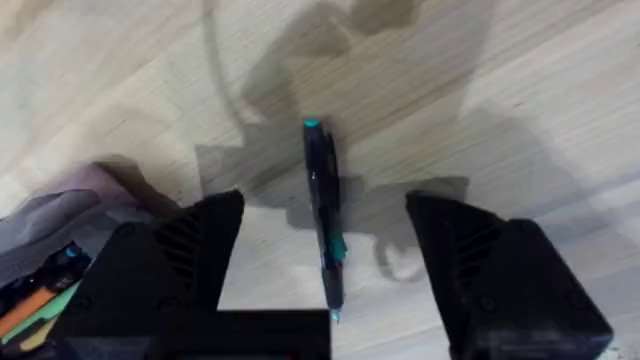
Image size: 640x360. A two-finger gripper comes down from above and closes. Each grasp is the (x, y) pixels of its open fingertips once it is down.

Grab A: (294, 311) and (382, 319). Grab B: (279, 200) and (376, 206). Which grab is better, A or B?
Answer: B

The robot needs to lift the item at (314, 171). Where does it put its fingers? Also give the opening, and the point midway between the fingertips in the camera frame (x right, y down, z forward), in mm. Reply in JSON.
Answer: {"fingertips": [[283, 238], [383, 241]], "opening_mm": 60, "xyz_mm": [5, 39, 220]}

